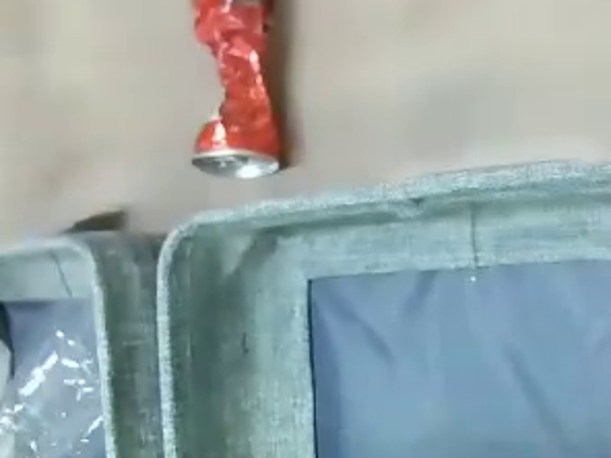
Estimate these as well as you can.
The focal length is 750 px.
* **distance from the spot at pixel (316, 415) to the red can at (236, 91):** 19.2cm.
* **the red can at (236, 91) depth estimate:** 42.9cm.
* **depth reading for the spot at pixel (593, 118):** 34.9cm.
